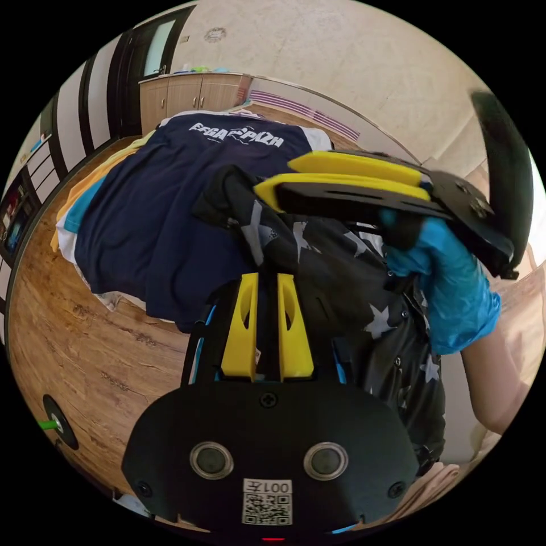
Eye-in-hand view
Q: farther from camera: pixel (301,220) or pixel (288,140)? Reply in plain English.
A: I'd go with pixel (288,140).
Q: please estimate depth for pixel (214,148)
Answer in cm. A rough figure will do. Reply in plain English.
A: About 23 cm from the camera.
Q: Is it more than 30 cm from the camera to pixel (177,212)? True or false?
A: false
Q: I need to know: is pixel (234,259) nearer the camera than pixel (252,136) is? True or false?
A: true
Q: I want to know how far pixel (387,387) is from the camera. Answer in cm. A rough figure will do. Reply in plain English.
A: 19 cm from the camera.
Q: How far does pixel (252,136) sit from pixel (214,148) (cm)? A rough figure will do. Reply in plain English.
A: It comes to 17 cm.
